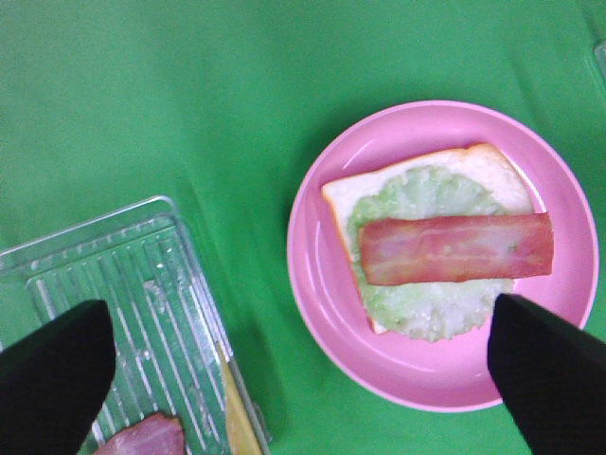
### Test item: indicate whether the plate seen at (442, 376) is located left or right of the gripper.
right

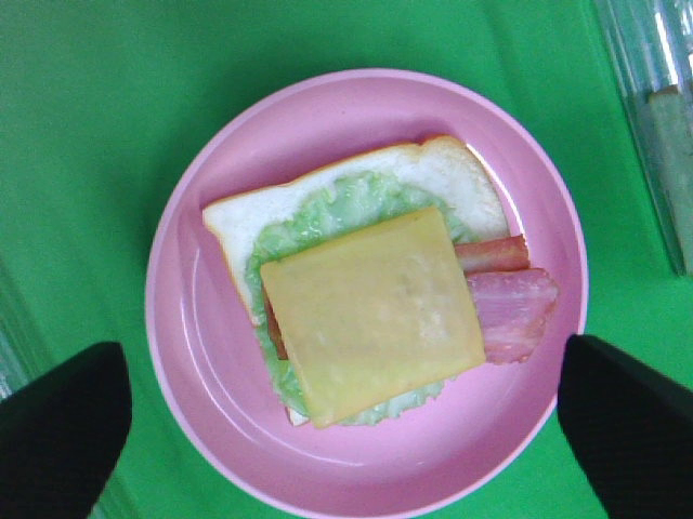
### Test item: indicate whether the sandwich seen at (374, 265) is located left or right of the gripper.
right

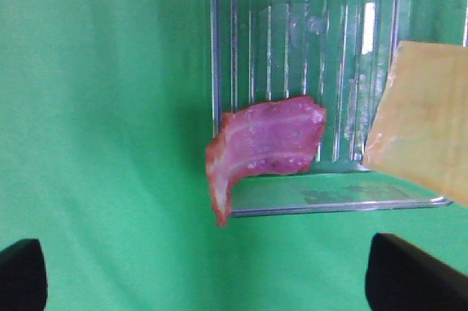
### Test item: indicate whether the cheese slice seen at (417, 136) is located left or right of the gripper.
right

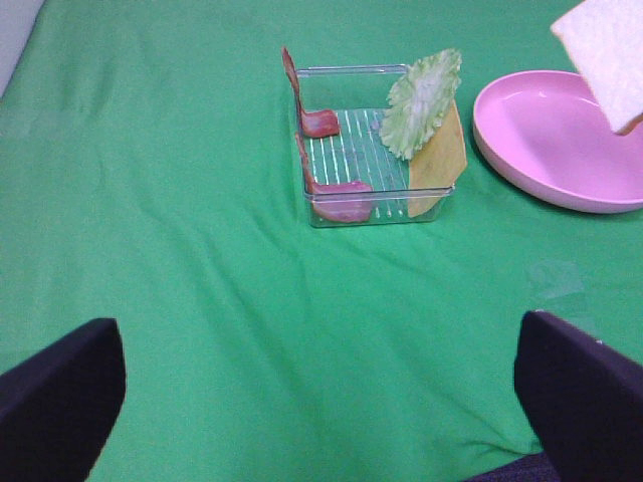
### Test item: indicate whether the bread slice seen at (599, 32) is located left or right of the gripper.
right

